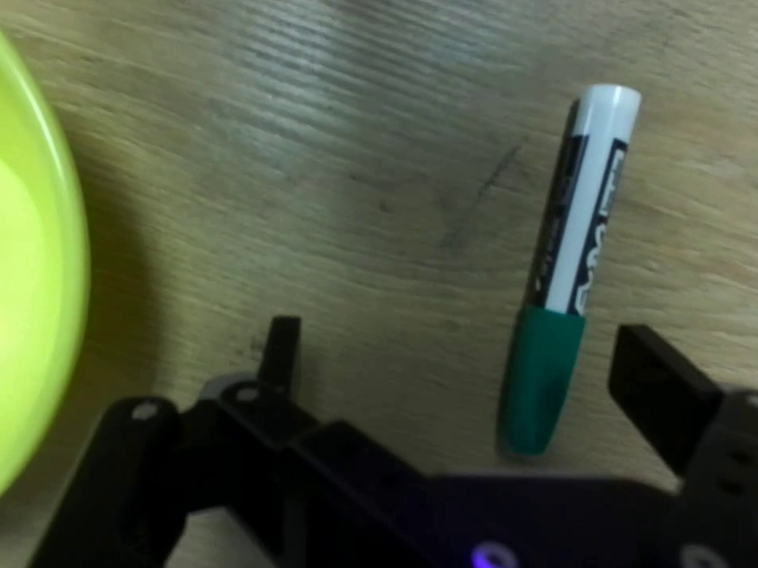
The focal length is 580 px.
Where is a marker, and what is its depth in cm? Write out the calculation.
Location: (604, 110)
Endpoints: (518, 453), (610, 85)
Apparent size = √((610 - 518)² + (453 - 85)²) = 379 px
Actual size ≈ 12.5 cm
Distance = focal length × actual size / apparent size = 580 × 12.5 / 379 = 19.1 cm
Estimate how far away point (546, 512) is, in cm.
8.8
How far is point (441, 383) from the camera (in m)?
0.211
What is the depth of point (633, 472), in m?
0.213
